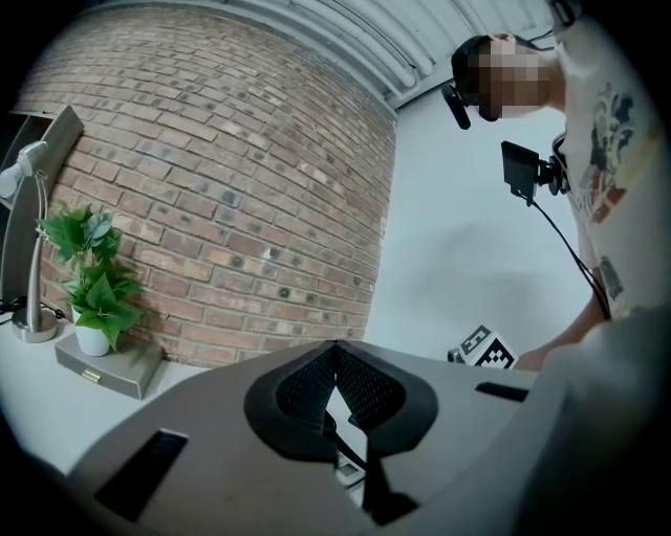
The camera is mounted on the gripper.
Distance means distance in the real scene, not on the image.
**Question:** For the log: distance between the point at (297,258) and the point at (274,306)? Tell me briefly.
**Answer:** approx 181 mm

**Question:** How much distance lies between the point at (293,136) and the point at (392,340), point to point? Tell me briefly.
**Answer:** About 948 mm apart.

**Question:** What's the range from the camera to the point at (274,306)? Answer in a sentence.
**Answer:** The depth is 495 mm.

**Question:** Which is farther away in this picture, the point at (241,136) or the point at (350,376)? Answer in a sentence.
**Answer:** It would be the point at (241,136).

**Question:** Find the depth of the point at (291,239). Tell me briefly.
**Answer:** Maybe 531 mm.

